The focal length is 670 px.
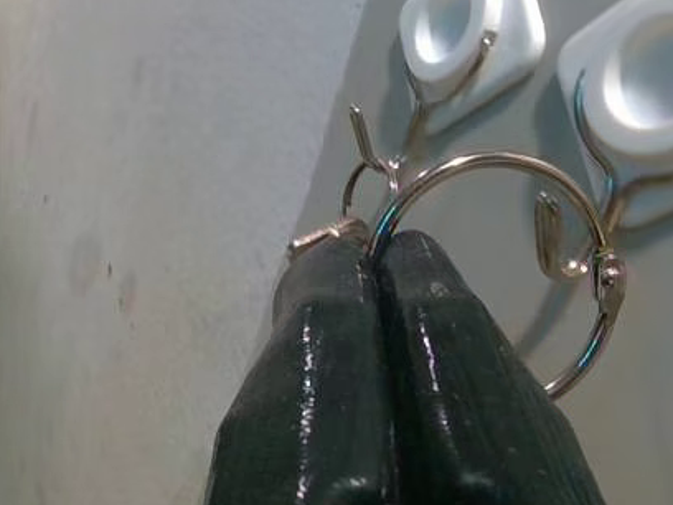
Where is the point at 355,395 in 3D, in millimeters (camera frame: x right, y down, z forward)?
(2, 13, 64)

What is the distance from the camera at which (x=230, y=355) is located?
0.805 ft

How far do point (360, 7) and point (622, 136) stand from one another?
0.356ft

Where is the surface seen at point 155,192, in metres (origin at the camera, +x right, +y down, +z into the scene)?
(-0.088, -0.029, 0.324)

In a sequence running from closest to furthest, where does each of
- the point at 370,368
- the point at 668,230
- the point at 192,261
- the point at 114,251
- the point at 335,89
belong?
the point at 370,368 < the point at 668,230 < the point at 335,89 < the point at 192,261 < the point at 114,251

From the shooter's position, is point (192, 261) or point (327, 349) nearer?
point (327, 349)

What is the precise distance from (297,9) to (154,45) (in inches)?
5.91

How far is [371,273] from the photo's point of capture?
0.284 feet

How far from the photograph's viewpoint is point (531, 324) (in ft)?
0.452

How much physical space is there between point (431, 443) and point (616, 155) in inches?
3.07

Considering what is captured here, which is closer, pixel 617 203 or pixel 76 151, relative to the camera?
pixel 617 203

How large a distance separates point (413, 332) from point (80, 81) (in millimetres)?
468

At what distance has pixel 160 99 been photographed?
33.5 centimetres

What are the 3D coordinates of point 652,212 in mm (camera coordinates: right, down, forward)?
(55, -7, 117)

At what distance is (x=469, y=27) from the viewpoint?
5.94 inches

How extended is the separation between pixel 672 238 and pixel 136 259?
27.1cm

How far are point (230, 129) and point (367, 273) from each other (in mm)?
192

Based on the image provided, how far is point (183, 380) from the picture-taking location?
27.3 cm

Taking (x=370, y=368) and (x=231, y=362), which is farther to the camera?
(x=231, y=362)

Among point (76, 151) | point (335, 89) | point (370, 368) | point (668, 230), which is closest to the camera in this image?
point (370, 368)

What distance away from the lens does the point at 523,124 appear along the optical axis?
5.83 inches

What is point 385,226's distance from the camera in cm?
10.1

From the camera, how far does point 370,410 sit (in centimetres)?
6.3
